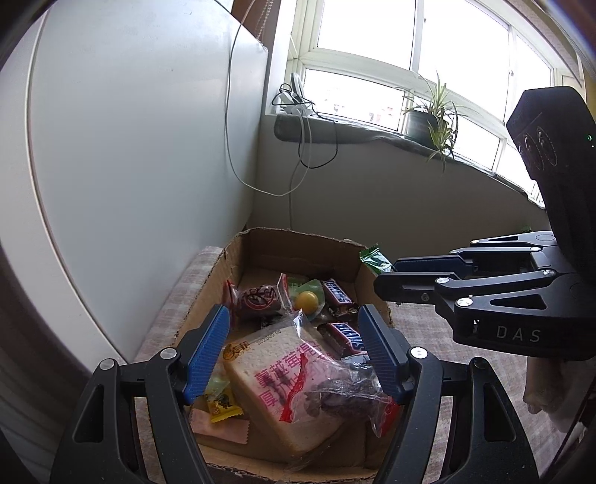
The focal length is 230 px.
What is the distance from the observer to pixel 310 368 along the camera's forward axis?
0.483 feet

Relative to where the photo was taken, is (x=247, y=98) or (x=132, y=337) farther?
(x=247, y=98)

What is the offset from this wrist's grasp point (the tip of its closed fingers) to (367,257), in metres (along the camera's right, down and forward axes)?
(0.052, -0.028, 0.027)

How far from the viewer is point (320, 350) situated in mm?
168

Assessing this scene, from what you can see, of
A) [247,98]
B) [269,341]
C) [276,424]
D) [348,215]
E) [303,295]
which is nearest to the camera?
[276,424]

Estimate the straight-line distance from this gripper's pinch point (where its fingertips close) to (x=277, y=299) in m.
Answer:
0.10

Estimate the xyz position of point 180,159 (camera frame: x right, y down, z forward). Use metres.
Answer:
(-0.143, -0.111, 0.248)

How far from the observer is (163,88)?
16.5 centimetres

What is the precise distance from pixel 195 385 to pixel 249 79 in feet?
1.79

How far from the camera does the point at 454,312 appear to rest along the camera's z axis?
0.07 m

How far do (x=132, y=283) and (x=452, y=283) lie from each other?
0.26 meters

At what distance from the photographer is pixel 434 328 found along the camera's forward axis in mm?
260

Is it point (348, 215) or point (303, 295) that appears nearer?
point (303, 295)

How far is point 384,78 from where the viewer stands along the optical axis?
101.8cm

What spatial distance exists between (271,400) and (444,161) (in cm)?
60.0

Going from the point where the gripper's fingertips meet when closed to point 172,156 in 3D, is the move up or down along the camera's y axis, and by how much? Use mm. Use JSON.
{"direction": "up", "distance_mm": 143}

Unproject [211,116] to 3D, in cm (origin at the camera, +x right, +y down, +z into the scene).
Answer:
(-12.8, -20.2, 29.4)

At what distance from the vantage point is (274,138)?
61.0 centimetres

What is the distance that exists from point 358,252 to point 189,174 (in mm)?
251

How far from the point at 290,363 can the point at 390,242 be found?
26.99 inches

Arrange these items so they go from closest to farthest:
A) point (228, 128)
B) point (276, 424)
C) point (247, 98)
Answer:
point (276, 424)
point (228, 128)
point (247, 98)

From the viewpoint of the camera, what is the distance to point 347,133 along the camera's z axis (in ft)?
1.91

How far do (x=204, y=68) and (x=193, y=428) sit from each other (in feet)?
1.32

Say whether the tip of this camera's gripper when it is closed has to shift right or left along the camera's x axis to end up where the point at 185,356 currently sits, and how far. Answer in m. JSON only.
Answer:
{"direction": "left", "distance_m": 0.040}

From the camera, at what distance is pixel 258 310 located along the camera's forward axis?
0.22m

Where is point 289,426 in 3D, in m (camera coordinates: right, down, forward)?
(-0.003, 0.120, 0.120)

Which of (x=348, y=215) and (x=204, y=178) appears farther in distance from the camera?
(x=348, y=215)
